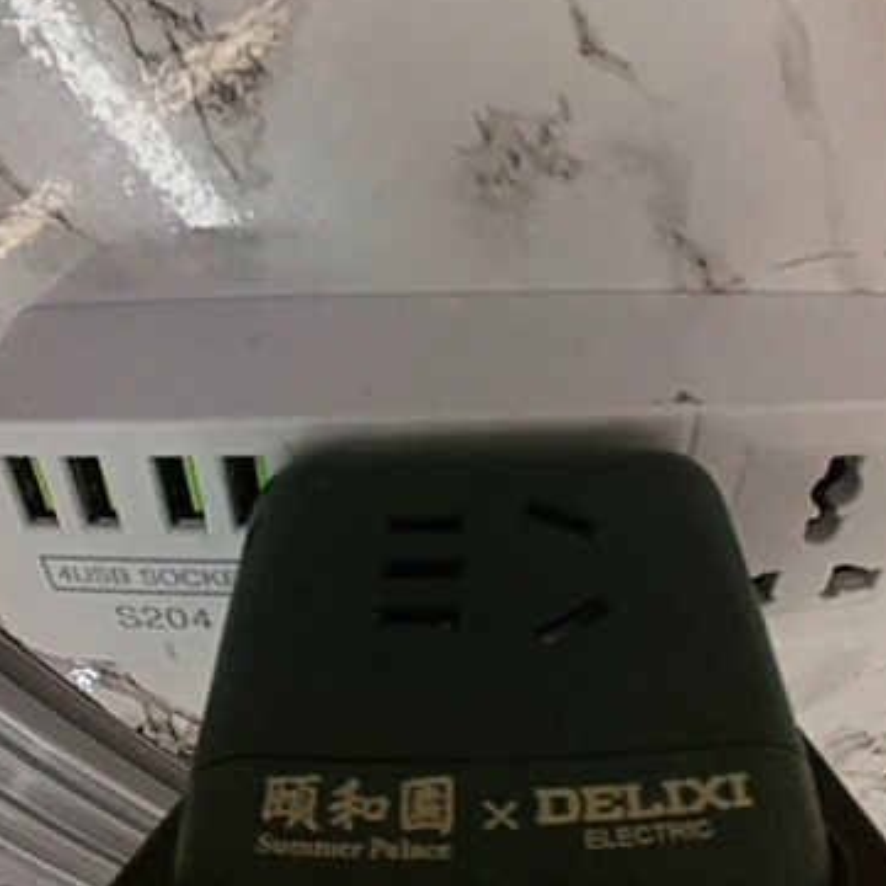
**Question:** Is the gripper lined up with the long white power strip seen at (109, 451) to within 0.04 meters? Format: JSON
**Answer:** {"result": false}

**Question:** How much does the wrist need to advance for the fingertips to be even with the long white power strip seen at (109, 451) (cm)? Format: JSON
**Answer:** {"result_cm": 2.5}

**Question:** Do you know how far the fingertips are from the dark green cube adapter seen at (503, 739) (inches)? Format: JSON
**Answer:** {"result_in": 1.3}

